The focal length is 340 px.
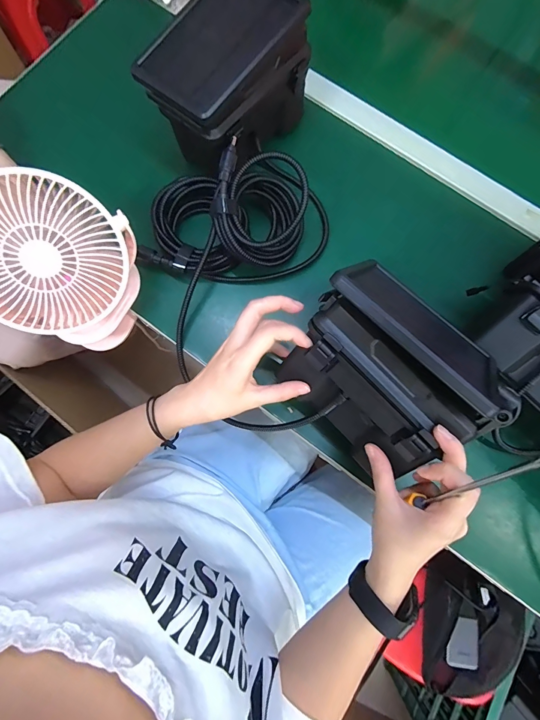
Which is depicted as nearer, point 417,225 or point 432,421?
point 432,421

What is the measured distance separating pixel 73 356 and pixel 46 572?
61.1 cm

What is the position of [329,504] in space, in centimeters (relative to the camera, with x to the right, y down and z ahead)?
(10.0, 24.2, 57.1)

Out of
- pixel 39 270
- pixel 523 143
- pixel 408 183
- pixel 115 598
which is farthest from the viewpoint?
pixel 523 143

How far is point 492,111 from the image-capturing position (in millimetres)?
843

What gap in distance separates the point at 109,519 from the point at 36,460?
12.6 centimetres

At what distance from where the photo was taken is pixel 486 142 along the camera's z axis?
0.89m

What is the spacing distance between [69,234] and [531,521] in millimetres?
589

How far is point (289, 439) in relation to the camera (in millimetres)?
564

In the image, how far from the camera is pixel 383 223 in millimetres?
528

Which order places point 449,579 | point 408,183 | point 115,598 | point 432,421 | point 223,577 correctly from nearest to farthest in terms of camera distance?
point 115,598
point 432,421
point 223,577
point 408,183
point 449,579

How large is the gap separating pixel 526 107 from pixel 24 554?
1221mm

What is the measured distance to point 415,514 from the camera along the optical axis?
29.5 cm

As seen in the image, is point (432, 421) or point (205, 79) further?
point (205, 79)

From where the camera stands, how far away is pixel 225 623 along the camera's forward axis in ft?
0.99

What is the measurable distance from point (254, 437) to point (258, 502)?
0.325 feet

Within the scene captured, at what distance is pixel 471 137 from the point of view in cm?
89.7

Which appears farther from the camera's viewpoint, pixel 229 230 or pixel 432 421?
pixel 229 230

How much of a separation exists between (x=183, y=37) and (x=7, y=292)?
1.054ft

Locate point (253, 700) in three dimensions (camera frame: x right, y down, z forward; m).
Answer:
(-0.014, 0.306, 0.306)

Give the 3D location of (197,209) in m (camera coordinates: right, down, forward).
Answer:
(-0.095, -0.196, 0.444)

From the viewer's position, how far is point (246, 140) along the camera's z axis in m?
0.42

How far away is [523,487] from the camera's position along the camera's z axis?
403 mm
